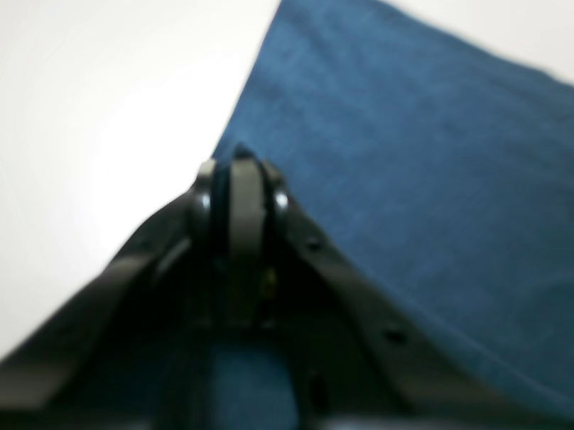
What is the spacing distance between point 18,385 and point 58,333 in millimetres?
11

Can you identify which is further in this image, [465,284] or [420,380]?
[465,284]

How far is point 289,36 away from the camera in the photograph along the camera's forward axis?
0.293 meters

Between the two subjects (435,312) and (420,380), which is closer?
(420,380)

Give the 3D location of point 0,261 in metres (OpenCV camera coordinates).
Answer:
(-0.144, 0.024, 0.175)

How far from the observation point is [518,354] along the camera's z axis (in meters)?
0.241

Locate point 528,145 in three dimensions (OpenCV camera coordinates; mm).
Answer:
(183, -54, 326)

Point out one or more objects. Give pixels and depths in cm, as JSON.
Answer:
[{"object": "cloth", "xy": [442, 186], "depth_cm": 28.0}]

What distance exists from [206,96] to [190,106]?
0.014m

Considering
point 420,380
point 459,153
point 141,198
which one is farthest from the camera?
point 459,153

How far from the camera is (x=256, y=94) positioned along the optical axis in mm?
262

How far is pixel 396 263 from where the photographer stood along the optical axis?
0.243 meters

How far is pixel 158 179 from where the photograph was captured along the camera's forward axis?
21.7 centimetres

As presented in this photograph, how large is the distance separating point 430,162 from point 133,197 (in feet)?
0.662

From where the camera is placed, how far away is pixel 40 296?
174 mm

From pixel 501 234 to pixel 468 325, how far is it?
73mm

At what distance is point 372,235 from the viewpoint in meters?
0.246

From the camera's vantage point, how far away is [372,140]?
0.909 ft
